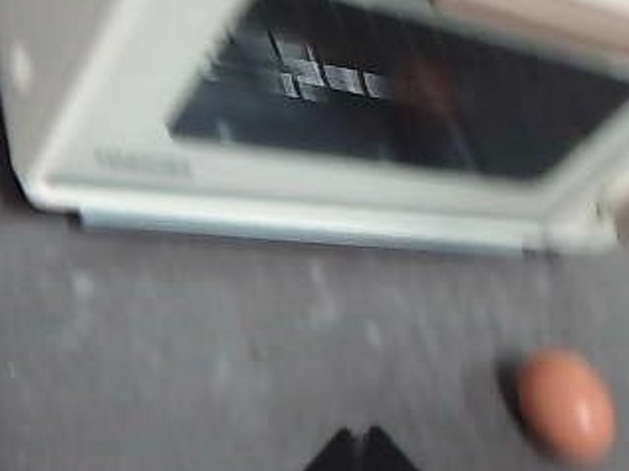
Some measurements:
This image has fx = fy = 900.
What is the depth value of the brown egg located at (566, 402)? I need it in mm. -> 463 millimetres or so.
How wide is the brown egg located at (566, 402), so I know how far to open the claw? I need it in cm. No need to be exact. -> It's about 5 centimetres across.
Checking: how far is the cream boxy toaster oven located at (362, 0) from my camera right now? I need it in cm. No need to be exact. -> 32 centimetres or so.
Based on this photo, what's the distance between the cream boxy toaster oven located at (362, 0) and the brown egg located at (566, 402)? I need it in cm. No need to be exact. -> Roughly 24 centimetres.
